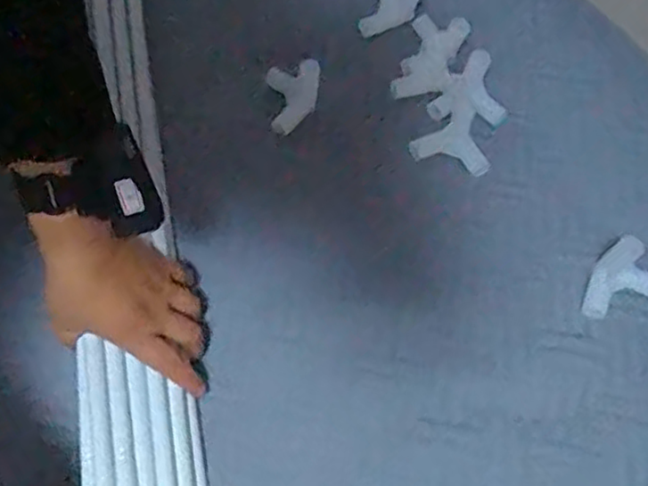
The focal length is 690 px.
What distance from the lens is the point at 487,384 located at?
23.14 inches

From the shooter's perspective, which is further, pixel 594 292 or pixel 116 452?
pixel 594 292

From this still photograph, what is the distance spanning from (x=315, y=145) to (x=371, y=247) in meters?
0.117

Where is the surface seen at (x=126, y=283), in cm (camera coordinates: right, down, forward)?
(-14.6, 3.0, 49.7)

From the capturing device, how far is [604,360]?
0.587 m

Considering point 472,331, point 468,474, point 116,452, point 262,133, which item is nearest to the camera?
point 116,452

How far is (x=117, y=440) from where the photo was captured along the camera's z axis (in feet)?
1.632

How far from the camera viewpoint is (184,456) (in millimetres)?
517

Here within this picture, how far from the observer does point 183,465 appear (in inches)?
20.24

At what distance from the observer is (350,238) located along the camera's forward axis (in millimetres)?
632

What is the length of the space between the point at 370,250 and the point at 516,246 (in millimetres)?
128

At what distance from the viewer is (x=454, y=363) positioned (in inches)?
23.40

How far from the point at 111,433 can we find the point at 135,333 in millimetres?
76

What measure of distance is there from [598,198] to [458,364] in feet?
0.708

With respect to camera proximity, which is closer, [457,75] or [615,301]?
[615,301]

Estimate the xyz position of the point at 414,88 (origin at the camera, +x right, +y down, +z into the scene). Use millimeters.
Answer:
(86, -148, 672)

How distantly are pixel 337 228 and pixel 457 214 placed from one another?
111 millimetres

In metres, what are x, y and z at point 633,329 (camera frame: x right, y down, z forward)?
(0.255, 0.072, 0.599)

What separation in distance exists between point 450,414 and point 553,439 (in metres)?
0.080

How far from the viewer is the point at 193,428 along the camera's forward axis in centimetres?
53.1

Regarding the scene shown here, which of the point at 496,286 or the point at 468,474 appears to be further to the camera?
the point at 496,286

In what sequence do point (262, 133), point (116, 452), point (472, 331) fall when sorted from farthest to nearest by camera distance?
point (262, 133) → point (472, 331) → point (116, 452)

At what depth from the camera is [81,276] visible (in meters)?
0.484
